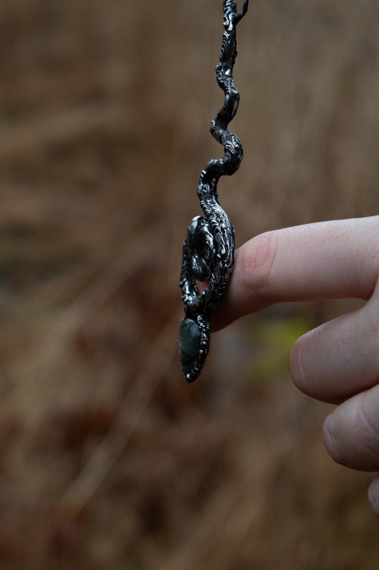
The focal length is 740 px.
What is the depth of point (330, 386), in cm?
16.1
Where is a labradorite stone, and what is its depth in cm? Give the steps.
Position in the image: (188, 343)
Opposite edges: (187, 373), (189, 318)
Apparent size = √((189 - 187)² + (373 - 318)²) = 55 px
True size ≈ 1.3 cm
Distance from the camera = focal length · true size / apparent size = 740 · 1.3 / 55 = 17.5 cm
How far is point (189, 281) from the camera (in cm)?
17.8
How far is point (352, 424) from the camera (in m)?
0.15
